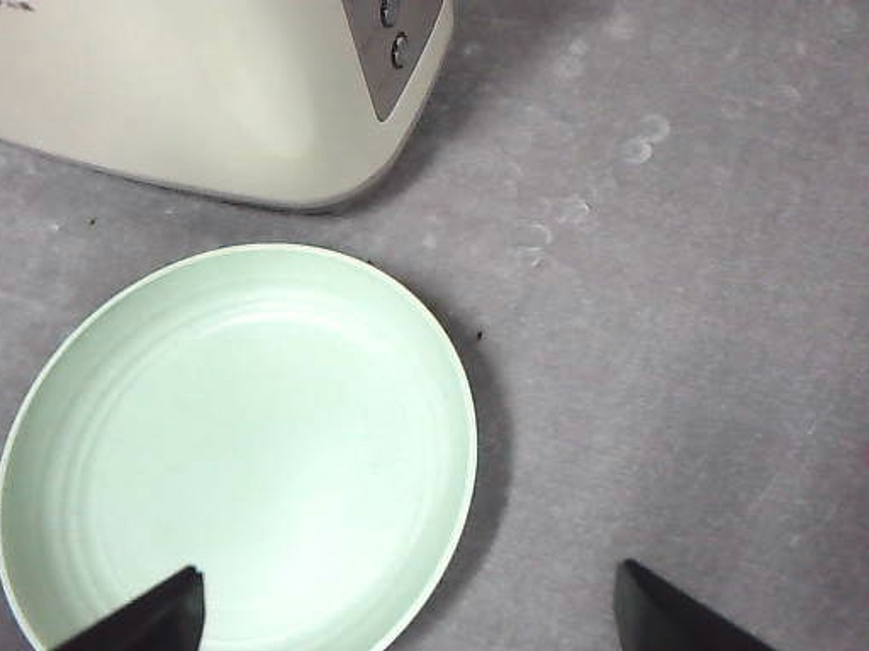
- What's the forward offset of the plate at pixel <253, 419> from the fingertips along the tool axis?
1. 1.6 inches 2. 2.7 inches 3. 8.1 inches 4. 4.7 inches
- 3. 8.1 inches
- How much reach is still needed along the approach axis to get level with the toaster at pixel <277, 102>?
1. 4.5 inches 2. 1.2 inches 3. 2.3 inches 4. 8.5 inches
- 4. 8.5 inches
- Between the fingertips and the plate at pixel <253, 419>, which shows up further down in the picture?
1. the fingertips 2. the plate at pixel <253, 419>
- 1. the fingertips
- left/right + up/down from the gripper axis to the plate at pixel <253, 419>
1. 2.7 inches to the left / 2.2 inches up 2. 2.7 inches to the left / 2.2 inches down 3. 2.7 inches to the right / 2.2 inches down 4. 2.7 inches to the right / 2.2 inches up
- 2. 2.7 inches to the left / 2.2 inches down
